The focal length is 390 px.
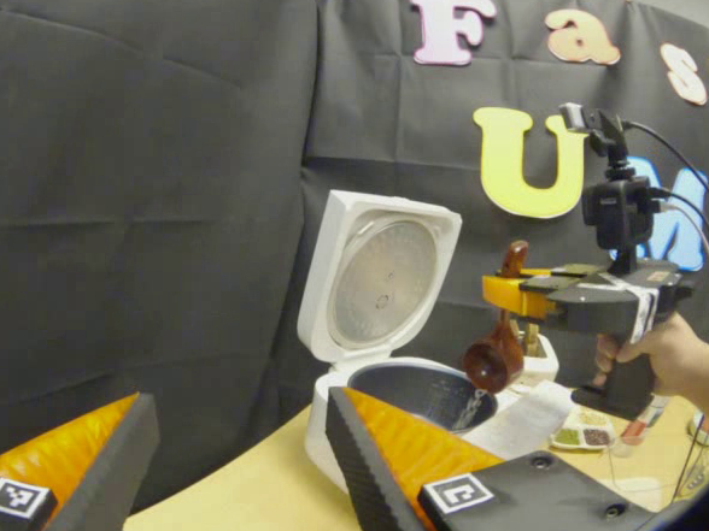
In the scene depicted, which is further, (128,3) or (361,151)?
(361,151)

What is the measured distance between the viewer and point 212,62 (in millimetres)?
776

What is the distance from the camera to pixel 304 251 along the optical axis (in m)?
1.202

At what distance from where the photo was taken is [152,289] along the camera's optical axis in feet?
2.437

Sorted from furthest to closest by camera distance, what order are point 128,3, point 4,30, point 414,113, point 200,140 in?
point 414,113
point 200,140
point 128,3
point 4,30

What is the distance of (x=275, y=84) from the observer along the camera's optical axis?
1.009 m

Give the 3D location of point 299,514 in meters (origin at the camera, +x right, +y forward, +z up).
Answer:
(-0.040, 0.414, -0.381)

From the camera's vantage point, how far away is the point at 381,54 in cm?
112.3

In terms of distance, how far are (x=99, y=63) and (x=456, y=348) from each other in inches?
46.73

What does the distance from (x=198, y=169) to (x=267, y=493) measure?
0.762 metres

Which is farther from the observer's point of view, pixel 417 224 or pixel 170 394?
pixel 170 394

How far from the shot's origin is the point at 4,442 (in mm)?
440

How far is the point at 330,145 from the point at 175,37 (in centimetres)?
61.8

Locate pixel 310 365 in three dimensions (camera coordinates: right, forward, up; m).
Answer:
(-0.124, 1.170, -0.357)

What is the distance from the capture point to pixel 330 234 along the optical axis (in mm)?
472

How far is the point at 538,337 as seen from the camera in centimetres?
79.4

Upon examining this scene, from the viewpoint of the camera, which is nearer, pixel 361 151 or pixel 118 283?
pixel 118 283

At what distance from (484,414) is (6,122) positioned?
2.987ft

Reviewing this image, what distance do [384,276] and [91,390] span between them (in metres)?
0.641

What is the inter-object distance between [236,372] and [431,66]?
4.024 ft

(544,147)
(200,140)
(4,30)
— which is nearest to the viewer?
(4,30)

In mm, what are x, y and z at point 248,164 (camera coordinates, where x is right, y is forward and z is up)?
(-272, 956, 305)

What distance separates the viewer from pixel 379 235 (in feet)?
1.632
